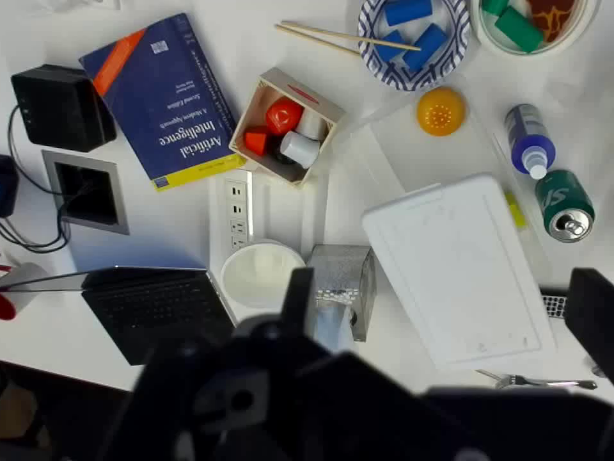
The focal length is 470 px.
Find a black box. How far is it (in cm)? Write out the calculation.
Position in the image: (65, 114)
Opposite edges: (49, 65), (78, 150)
Span in pixels = √((78 − 49)² + (150 − 65)²) = 90 px
Actual span ≈ 14.9 cm
Distance = focal length × actual span / span in pixels = 470 × 14.9 / 90 = 77.8 cm
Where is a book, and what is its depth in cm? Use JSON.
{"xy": [148, 71], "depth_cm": 75.1}
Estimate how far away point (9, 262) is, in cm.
113.2
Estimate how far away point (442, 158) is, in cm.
77.1
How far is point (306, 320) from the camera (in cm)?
12.7
